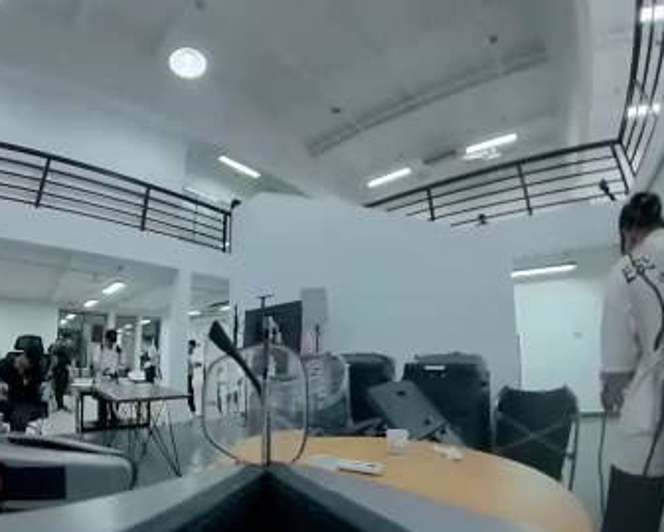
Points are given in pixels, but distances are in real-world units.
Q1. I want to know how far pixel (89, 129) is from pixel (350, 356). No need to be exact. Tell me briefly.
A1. Straight-line distance, pixel (89, 129) to pixel (350, 356): 5.05 meters.

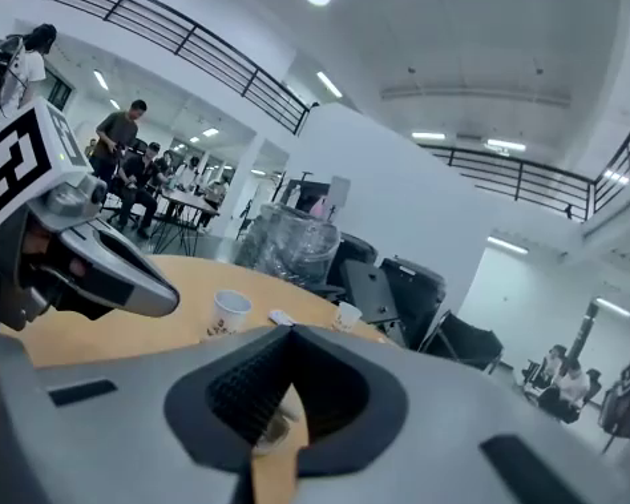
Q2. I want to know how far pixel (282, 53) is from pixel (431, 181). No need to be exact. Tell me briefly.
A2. Straight-line distance, pixel (282, 53) to pixel (431, 181): 4.51 meters.

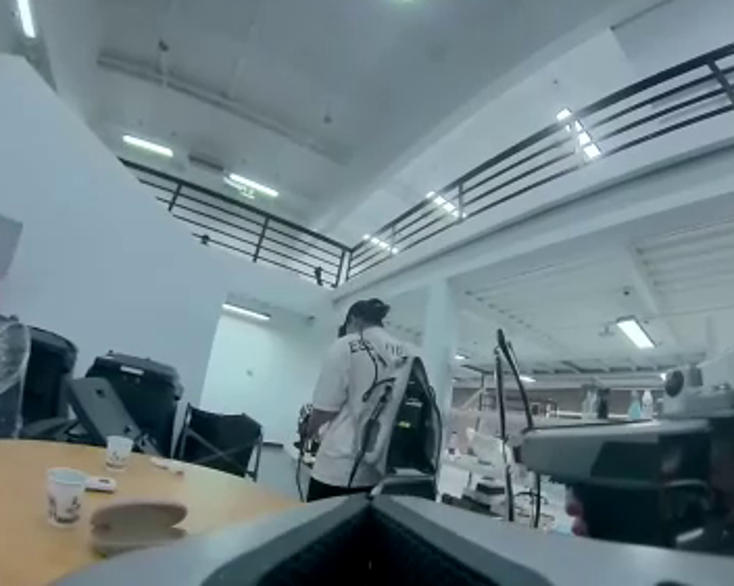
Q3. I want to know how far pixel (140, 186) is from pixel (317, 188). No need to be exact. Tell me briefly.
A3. Straight-line distance, pixel (140, 186) to pixel (317, 188): 4.89 meters.

